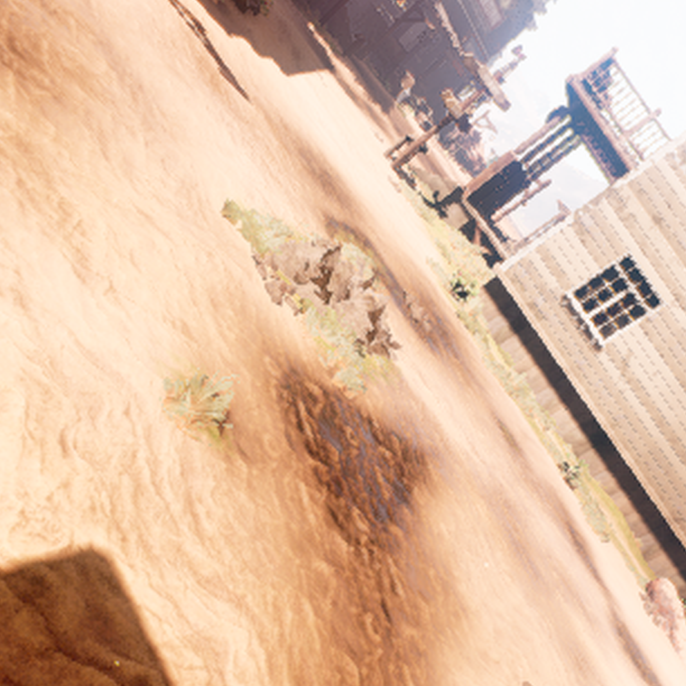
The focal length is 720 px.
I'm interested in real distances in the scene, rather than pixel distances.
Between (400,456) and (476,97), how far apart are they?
1436 cm

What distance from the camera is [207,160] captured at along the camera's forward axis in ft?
25.5

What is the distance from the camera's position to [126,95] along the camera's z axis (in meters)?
6.95

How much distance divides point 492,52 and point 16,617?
49.5 metres

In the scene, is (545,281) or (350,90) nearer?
(545,281)

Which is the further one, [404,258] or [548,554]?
[404,258]

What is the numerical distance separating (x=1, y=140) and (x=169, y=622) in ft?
10.5

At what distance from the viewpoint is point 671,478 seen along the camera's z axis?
1577cm

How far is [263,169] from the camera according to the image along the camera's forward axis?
934cm

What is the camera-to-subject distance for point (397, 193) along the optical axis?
17.9 meters

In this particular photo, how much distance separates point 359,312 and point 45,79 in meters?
3.46

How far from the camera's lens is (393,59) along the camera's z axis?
113 ft

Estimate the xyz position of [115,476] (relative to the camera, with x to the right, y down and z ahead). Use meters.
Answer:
(-1.11, 0.66, 3.41)

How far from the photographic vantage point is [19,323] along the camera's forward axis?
11.5 feet

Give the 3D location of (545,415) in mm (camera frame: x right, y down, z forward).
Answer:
(4507, 1709, 16106)

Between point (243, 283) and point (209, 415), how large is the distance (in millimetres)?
2334

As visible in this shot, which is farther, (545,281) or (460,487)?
(545,281)

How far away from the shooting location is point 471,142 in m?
55.9

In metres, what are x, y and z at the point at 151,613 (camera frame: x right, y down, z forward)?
(-0.85, 1.20, 3.01)

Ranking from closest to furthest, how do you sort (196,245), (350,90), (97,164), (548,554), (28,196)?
(28,196) → (97,164) → (196,245) → (548,554) → (350,90)

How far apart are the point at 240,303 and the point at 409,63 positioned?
40400 millimetres

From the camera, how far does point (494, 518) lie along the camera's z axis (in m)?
8.18

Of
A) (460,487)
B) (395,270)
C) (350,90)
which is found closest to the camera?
(460,487)
